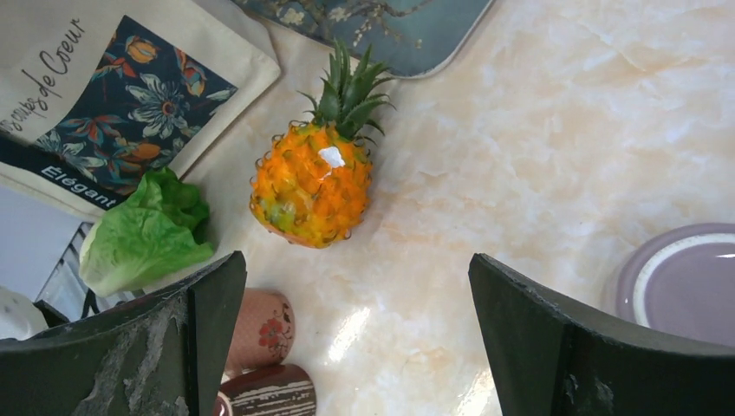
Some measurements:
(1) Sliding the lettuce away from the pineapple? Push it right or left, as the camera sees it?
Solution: Left.
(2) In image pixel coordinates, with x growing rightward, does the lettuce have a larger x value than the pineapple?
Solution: No.
